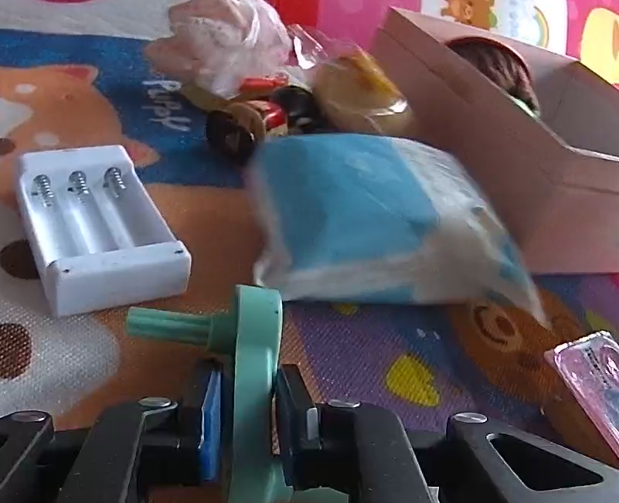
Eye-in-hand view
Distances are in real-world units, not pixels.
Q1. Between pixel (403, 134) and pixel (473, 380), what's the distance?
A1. It's about 13.0 cm.

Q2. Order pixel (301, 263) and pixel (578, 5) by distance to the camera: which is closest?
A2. Should be pixel (301, 263).

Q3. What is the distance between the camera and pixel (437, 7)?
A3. Somewhere near 48.9 cm.

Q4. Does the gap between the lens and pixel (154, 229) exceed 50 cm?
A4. No.

